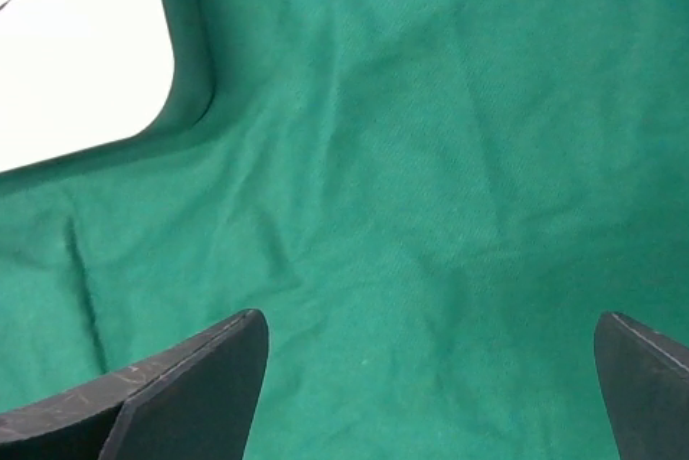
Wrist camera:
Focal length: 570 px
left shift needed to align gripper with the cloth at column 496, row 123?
no
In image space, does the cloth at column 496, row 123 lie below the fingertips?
no
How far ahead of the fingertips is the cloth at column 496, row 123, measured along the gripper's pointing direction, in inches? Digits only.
4.6
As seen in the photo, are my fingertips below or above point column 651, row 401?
above
